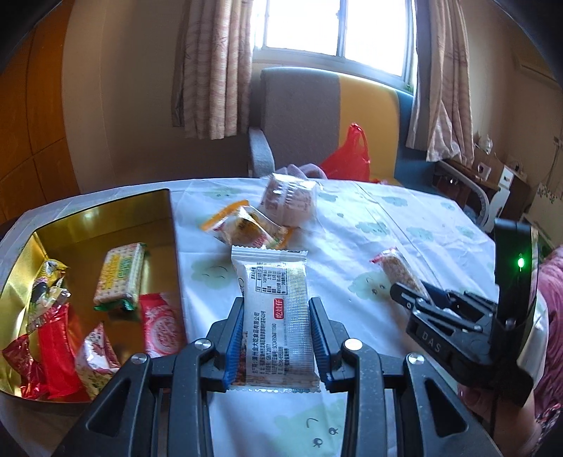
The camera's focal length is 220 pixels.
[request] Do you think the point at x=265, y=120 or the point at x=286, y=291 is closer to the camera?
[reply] the point at x=286, y=291
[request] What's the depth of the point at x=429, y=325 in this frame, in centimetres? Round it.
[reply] ~11 centimetres
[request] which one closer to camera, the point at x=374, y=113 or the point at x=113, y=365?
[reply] the point at x=113, y=365
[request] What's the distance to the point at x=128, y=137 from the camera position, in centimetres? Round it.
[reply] ~102 centimetres
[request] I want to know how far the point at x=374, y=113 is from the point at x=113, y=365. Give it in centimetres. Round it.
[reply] ~128 centimetres
